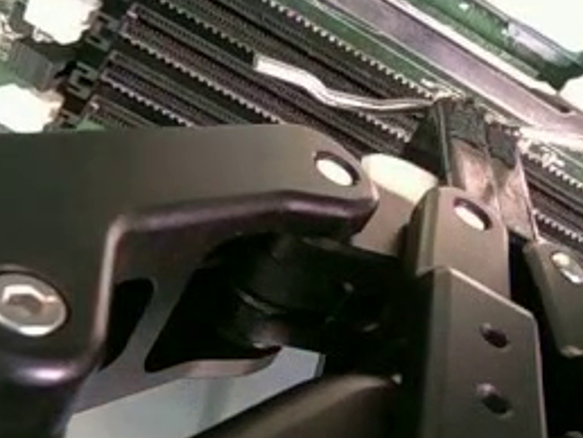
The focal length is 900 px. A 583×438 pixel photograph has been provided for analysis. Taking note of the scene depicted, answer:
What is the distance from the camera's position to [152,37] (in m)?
0.168

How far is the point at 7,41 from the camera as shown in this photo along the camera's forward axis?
0.178 meters

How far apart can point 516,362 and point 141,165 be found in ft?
0.151

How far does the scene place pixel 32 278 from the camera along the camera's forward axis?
7.9 cm

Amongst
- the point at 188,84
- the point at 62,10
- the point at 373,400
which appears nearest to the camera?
the point at 373,400

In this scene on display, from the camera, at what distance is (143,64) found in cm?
17.3

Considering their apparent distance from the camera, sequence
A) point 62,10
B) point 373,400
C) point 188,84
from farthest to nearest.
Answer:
point 188,84, point 62,10, point 373,400

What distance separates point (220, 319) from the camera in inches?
4.57

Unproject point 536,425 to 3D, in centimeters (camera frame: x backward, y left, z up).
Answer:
(-8.6, -2.4, -2.1)

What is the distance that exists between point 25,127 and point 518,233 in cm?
8.9

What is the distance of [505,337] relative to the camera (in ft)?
0.323

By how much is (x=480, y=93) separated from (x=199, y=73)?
52 millimetres

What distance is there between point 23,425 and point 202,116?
4.33 inches

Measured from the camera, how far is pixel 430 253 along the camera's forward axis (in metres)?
0.113

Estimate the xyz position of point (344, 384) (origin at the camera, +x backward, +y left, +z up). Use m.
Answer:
(-0.092, -0.006, -0.017)

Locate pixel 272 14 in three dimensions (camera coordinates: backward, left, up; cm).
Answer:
(-16.5, 0.3, 3.6)

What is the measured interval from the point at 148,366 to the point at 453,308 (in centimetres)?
3.7

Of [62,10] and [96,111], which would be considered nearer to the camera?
[62,10]

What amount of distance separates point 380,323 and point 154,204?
0.036 meters

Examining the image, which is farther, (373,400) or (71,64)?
(71,64)

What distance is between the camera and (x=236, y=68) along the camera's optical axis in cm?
17.0

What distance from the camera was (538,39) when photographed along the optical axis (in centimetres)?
15.7
